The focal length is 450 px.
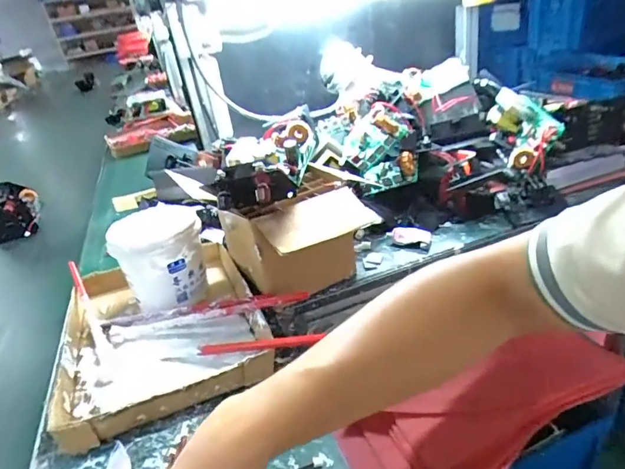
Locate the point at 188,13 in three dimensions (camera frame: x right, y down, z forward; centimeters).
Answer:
(-24.3, -43.3, 87.6)

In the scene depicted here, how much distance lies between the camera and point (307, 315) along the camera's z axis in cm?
63.1

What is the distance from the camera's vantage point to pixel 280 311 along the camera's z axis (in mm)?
613

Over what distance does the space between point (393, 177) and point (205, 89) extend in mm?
523

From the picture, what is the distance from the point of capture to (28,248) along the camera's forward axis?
1007 millimetres

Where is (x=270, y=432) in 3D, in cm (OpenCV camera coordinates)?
(-2.4, 11.5, 25.8)

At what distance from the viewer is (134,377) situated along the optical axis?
1.759 ft

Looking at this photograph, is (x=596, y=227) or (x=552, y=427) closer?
(x=596, y=227)

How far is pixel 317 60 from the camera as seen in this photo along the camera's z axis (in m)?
1.25

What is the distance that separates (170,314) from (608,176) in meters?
0.74

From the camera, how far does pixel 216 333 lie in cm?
58.6

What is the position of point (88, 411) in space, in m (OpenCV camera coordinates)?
(-0.248, 0.195, 0.493)

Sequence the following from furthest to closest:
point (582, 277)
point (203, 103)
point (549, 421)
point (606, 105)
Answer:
point (203, 103), point (549, 421), point (606, 105), point (582, 277)

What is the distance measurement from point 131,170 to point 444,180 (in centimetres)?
98.0

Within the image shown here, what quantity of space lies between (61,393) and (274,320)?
0.26 meters

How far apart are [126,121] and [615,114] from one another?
5.856 ft

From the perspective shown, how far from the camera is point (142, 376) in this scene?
536mm

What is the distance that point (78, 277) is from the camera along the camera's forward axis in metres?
0.69

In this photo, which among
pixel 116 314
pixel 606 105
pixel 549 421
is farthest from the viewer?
pixel 549 421

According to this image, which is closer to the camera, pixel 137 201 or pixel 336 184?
pixel 336 184

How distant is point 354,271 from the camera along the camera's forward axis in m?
0.65

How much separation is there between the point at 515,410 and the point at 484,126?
554mm

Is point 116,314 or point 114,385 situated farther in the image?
point 116,314
